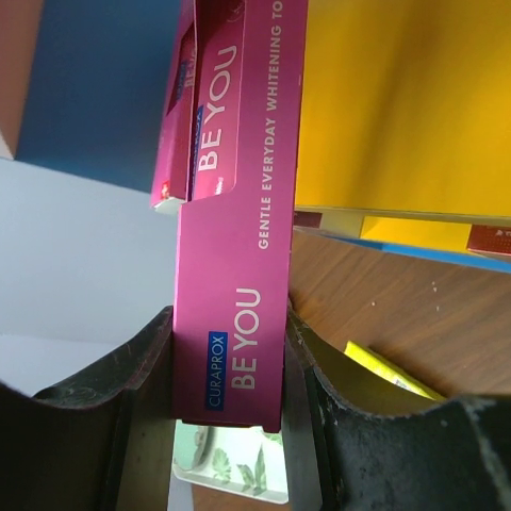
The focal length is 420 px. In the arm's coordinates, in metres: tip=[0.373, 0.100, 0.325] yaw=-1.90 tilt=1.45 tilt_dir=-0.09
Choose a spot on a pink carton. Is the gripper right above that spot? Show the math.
Pink carton: pixel (236, 231)
Spot straight below the gripper: (306, 324)
Gap right in the image ≈ 0.036 m (as if seen from straight overhead; perspective puts the point's pixel left of the landing spot)
Gap up in the image ≈ 0.012 m
Image right, in the arm's axes = (cos(yaw), sin(yaw)) = (cos(-1.90), sin(-1.90)) = (-0.323, -0.946)
Image up, in the arm's axes = (-sin(yaw), cos(yaw)) = (0.946, -0.323)
Move = gap right × image right + gap up × image up = 0.036 × (-0.323, -0.946) + 0.012 × (0.946, -0.323) = (0.000, -0.038) m
New position = tip + move = (0.373, 0.100) + (0.000, -0.038) = (0.373, 0.062) m
Distance to move = √(0.000² + (-0.038)²) = 0.038 m
Lined up (within 0.02 m)? 0.038 ≥ 0.02, so no
